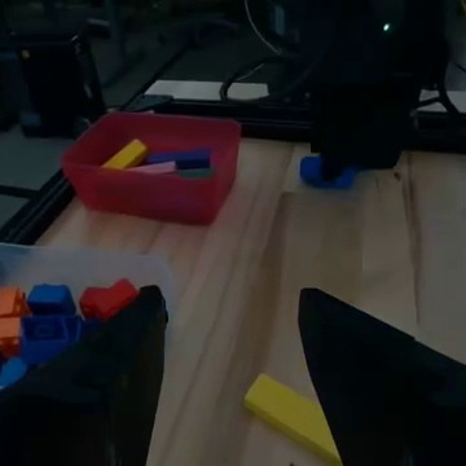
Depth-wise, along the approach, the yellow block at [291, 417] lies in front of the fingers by 0.126 m.
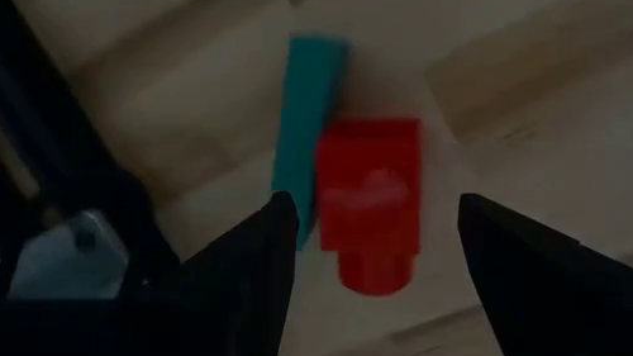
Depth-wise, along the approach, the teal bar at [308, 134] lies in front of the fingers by 0.028 m.
